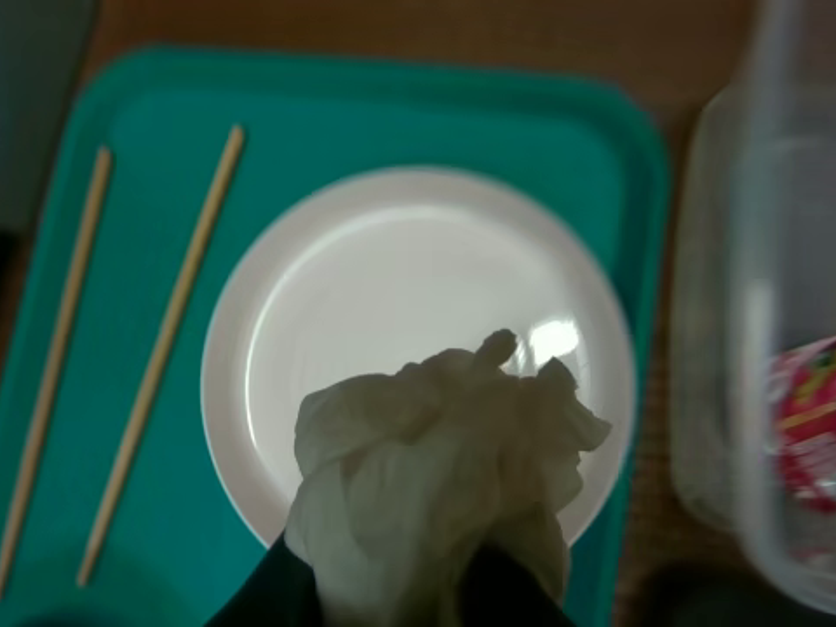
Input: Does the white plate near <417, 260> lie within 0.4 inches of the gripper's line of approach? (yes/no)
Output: No.
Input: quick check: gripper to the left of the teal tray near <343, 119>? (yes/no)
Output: No.
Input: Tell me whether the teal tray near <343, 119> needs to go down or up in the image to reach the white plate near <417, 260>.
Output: down
